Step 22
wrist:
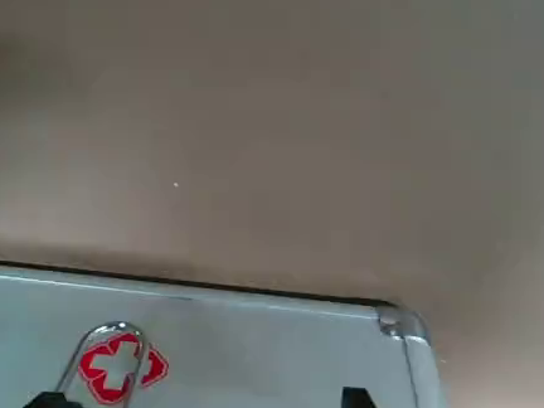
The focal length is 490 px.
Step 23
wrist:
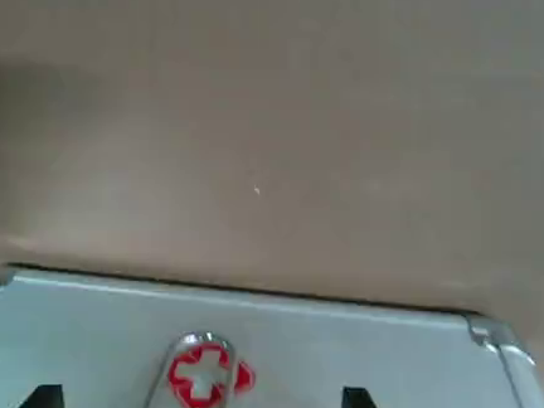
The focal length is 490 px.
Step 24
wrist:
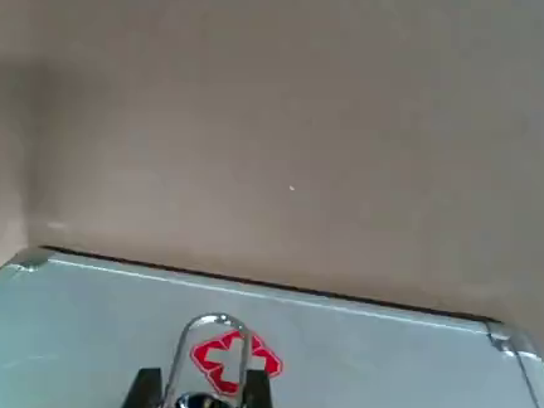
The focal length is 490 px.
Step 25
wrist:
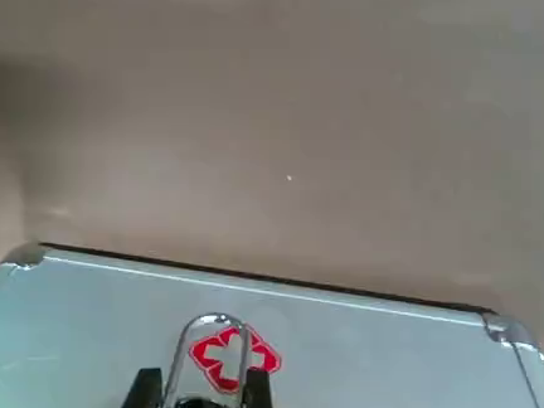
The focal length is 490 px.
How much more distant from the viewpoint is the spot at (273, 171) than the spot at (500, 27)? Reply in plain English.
The extra depth of the spot at (273, 171) over the spot at (500, 27) is 1.4 inches.
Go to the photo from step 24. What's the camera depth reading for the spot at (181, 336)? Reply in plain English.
From the lens, the spot at (181, 336) is about 7.3 inches away.
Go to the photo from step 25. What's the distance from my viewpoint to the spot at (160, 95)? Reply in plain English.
The distance from the camera to the spot at (160, 95) is 7.6 inches.
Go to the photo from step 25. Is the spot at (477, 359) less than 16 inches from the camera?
Yep
